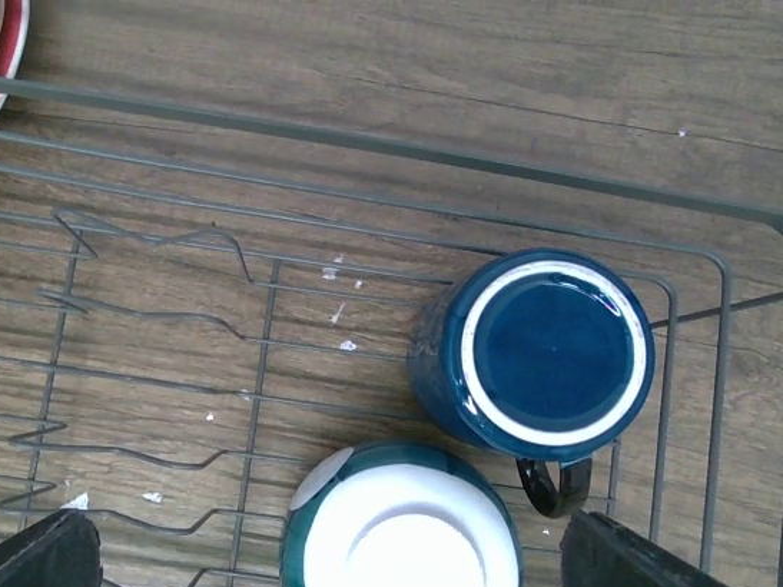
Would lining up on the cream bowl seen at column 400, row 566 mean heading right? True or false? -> true
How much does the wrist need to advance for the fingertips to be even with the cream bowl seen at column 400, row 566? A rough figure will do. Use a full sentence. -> For the fingertips to be even with the cream bowl seen at column 400, row 566, the arm must advance 9 centimetres.
